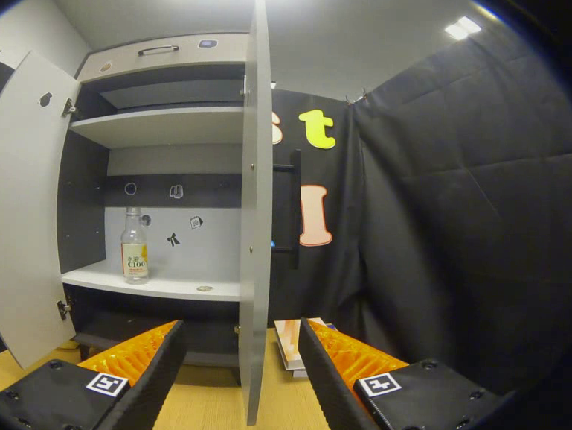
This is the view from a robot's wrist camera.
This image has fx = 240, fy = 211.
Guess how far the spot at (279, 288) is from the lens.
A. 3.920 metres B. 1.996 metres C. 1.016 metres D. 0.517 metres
C.
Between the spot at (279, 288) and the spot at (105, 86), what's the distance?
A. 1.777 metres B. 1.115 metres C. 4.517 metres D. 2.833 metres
B.
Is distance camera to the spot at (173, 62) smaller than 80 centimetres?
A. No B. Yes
B.
